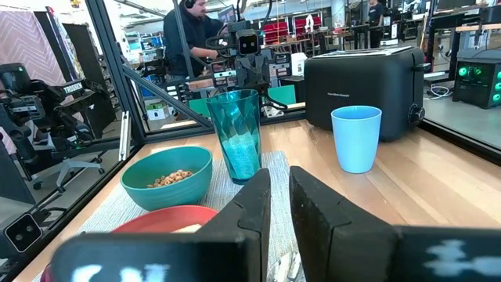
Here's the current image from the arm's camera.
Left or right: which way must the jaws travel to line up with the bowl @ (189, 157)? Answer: left
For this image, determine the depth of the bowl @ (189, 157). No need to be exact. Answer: 49 centimeters
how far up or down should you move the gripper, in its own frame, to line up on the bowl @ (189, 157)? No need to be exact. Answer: down: 15 centimeters
